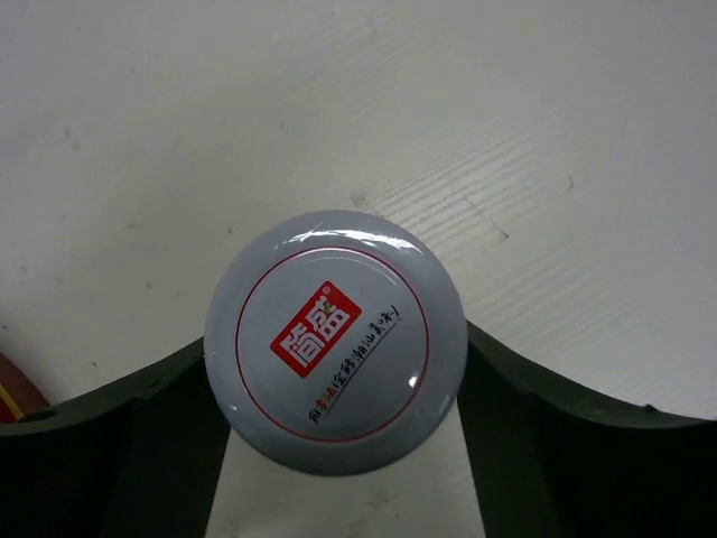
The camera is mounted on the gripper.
Point [376, 341] to the grey-lidded jar @ [336, 336], how far?
0.9 centimeters
How far is point [376, 341] from where the picture was taken?
(1) 14.3 centimeters
(2) 9.7 centimeters
2
What's the depth to point [365, 58]?
(1) 20.5 centimeters
(2) 33.0 centimeters
1
Depth comparison between point [81, 427] and point [347, 339]: which is farther?
(1) point [81, 427]
(2) point [347, 339]
2
